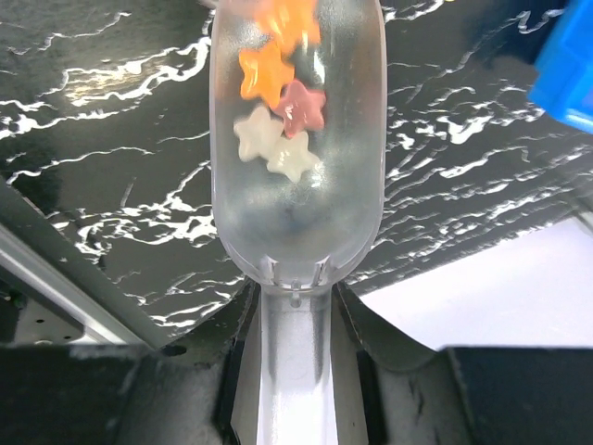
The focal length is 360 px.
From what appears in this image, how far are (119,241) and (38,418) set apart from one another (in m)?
0.284

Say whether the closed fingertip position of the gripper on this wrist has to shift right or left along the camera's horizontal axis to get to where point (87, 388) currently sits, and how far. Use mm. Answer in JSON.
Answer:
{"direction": "left", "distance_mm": 22}

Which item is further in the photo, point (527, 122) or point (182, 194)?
point (527, 122)

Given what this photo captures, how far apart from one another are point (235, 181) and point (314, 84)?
4.0 cm

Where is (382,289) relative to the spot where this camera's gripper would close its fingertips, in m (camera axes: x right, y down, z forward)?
(0.124, 0.075, 0.391)

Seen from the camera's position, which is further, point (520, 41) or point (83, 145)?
point (520, 41)

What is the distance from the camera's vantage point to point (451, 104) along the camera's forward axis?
11.73 inches

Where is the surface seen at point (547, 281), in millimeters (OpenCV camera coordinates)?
(380, 84, 553)

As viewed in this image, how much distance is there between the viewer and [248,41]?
0.112m

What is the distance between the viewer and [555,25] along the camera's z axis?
27.2 centimetres

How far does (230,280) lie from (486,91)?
0.283 meters

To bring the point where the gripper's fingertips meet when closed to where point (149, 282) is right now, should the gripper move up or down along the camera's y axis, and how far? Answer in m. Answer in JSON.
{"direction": "down", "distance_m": 0.034}

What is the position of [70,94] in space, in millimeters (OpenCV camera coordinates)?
(-127, -73, 199)

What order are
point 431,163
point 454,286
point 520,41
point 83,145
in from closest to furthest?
point 83,145 < point 520,41 < point 431,163 < point 454,286

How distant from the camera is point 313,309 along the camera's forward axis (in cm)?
12.2

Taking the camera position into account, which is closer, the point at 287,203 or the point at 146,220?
the point at 287,203

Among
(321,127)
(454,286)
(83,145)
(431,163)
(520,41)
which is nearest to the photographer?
(321,127)

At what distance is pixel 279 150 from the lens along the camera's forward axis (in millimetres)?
118

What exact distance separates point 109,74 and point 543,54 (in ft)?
1.007

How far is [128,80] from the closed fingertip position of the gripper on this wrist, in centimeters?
15.0

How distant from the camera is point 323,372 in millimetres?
124

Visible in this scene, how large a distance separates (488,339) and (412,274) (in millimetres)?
137

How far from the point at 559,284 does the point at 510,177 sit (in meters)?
0.250

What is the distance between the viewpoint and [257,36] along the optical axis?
4.40 inches

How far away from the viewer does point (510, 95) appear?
312mm

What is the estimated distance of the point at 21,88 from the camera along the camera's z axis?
0.190m

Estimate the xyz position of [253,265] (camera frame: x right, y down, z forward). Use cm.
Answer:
(-1.6, 1.3, 12.2)
